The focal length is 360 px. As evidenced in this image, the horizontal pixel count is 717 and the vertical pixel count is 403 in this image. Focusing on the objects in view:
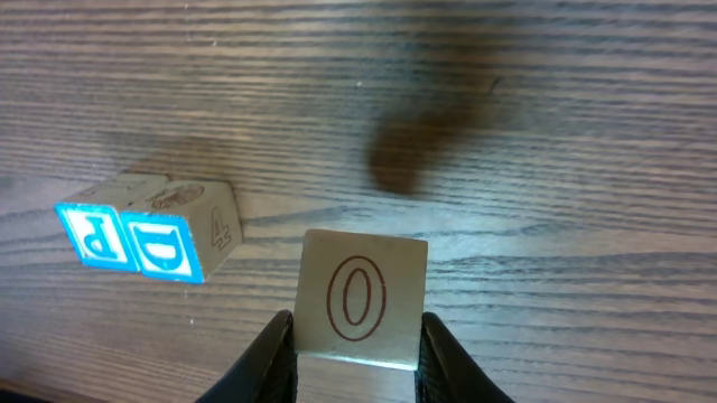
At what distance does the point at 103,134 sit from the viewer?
15.7 cm

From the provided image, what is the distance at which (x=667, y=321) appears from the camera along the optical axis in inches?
5.20

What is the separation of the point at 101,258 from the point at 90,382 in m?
0.184

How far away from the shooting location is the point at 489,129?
118 mm

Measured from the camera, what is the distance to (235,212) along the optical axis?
0.157 m

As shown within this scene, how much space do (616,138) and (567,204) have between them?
0.082 feet

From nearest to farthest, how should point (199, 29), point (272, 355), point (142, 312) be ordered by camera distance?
point (272, 355) → point (199, 29) → point (142, 312)

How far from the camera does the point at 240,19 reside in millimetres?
121

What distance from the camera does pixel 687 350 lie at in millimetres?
135

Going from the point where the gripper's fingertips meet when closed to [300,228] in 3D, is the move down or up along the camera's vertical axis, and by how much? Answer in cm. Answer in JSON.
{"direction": "up", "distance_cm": 2.2}

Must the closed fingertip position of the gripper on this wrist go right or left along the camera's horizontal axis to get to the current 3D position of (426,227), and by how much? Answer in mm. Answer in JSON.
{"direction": "right", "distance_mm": 27}

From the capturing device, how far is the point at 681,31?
0.095 meters

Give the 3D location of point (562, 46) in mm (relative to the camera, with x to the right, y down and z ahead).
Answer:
(59, -44, 103)

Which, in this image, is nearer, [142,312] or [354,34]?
[354,34]

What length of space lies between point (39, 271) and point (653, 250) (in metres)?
0.306

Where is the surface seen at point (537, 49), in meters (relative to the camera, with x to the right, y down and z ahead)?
(0.053, -0.043, 0.104)

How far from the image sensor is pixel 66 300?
22.3 cm

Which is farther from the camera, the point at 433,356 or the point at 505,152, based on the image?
the point at 505,152

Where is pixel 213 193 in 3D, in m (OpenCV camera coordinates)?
(-0.056, -0.003, 0.145)

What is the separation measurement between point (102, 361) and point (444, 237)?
25.1 centimetres

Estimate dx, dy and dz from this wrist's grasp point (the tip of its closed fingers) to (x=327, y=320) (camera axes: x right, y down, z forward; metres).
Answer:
(-0.006, -0.006, -0.009)

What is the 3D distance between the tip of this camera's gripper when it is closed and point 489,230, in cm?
6.7

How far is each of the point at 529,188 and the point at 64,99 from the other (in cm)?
19.0

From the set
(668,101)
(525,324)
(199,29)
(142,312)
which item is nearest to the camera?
(668,101)

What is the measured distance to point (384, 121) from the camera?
12.5 cm

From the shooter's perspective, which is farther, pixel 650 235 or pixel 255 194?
pixel 255 194

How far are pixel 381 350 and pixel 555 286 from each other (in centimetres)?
8.8
